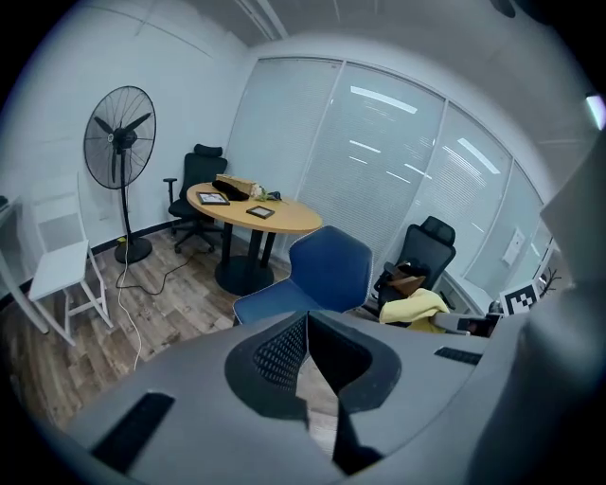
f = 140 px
Tell me the distance from the viewpoint to the round wooden table at column 253, row 210. Use centimetres. Just the number.

70.7

Compare the spot at pixel column 252, row 198 with the spot at pixel column 188, row 159: which one is closer to the camera?

spot at pixel column 252, row 198

nearer the camera? the spot at pixel column 300, row 224 or the spot at pixel column 329, row 124

spot at pixel column 300, row 224

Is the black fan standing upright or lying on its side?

Standing upright

Check whether the spot at pixel column 295, row 119 lies at a greater depth than the blue chair at column 316, row 278. True or false?

true

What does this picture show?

A wide-angle view of an office room with a wood-look floor, a round wooden table, several chairs, a black standing fan and a wall of glass panels, with part of a grey gripper in the foreground.

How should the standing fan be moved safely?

Unplug it first, then hold it by the pole and keep it upright, taking care not to snag the cord.

